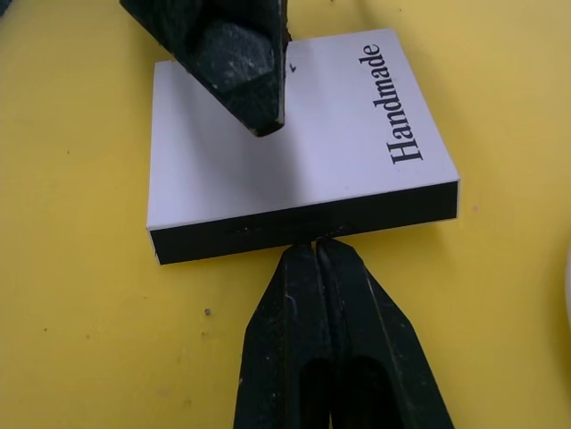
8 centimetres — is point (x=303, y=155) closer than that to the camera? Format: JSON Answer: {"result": false}
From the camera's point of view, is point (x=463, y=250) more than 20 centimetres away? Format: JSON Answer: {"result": false}
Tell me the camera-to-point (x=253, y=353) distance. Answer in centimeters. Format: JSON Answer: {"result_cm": 6.2}
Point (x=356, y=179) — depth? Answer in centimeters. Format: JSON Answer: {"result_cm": 9.4}
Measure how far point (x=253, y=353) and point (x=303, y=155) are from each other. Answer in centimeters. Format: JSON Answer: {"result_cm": 5.6}
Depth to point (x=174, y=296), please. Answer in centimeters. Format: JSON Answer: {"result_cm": 9.5}
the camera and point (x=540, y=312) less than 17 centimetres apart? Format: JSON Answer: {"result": true}
